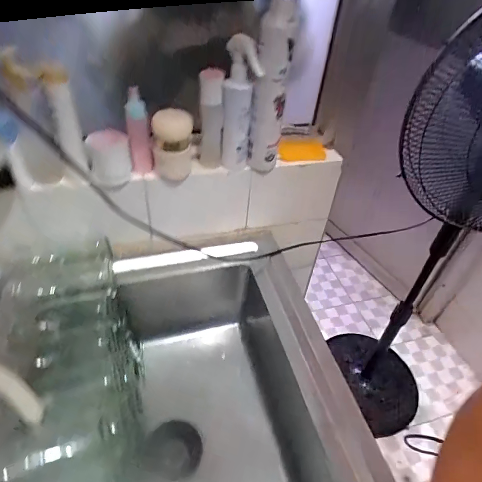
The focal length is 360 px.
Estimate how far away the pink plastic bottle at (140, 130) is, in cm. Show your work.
Opposite edges: (133, 86), (142, 174)
Actual size: about 15.2 cm
Apparent size = sqrt((142 - 133)^2 + (174 - 86)^2) = 88 px
Distance from the camera = focal length * actual size / apparent size = 360 * 15.2 / 88 = 62.2 cm
